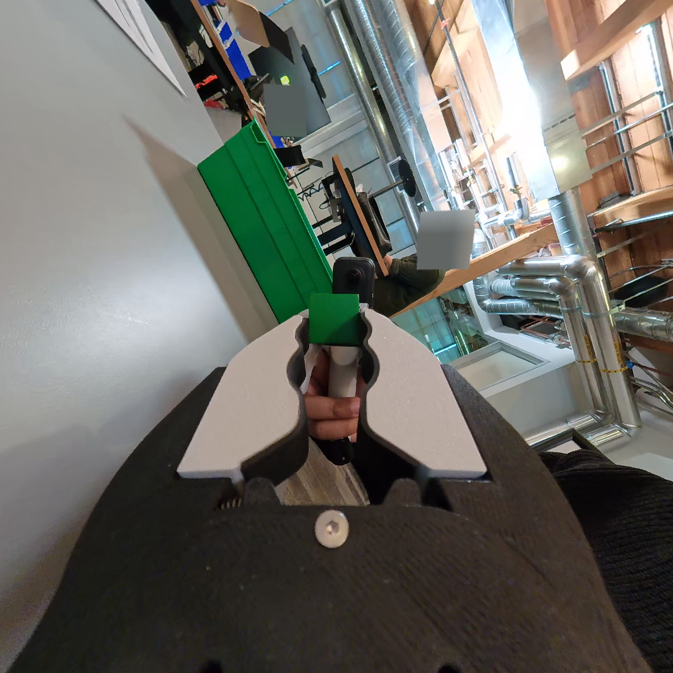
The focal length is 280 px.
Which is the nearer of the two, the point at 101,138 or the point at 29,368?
the point at 29,368

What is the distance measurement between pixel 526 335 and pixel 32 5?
446.3 centimetres

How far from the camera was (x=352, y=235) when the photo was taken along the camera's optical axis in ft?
8.010

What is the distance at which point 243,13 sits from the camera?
6.212 ft

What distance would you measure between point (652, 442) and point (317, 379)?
11.581 ft

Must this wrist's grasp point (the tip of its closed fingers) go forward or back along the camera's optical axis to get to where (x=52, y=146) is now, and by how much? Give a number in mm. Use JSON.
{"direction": "forward", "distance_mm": 20}

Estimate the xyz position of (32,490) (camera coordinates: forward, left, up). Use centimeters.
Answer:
(9.2, 9.9, -5.0)

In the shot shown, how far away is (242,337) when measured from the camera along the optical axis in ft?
0.947

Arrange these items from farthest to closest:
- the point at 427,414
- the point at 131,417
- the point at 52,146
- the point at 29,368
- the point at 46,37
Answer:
the point at 46,37, the point at 52,146, the point at 131,417, the point at 29,368, the point at 427,414

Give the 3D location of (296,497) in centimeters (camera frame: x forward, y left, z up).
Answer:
(167.4, 23.8, -95.5)

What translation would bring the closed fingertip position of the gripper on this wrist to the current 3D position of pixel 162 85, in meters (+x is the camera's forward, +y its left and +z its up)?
(0.261, 0.249, 0.351)

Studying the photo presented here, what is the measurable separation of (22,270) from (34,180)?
61mm

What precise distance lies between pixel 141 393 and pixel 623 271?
3983 mm

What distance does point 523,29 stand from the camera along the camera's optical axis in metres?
1.973

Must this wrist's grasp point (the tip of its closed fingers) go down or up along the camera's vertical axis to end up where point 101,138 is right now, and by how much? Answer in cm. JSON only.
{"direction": "up", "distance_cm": 13.9}

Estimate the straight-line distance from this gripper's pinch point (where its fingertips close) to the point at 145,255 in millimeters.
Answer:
154

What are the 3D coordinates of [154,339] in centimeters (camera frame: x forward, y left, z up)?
(17.3, 11.2, -0.2)

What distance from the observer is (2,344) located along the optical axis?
0.101m

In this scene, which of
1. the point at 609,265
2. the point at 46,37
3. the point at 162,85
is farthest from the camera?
the point at 609,265

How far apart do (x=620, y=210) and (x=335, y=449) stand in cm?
329.5

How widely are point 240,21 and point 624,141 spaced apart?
3.169 m

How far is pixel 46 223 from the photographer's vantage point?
0.139 metres

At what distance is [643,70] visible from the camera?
208.6 cm

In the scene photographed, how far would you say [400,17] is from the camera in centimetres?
377.5

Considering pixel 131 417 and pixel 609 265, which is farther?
pixel 609 265

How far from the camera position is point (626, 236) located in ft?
8.624

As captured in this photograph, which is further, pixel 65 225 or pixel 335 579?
pixel 65 225
